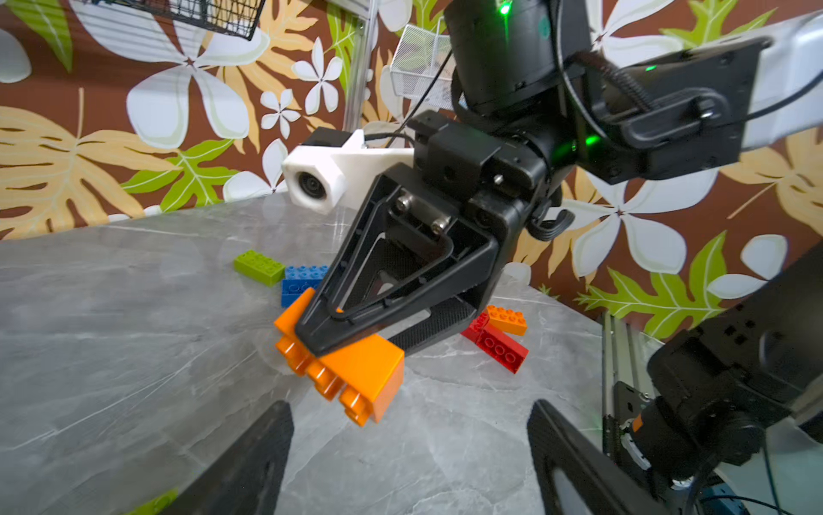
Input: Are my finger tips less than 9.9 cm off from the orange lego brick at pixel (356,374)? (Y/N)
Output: Y.
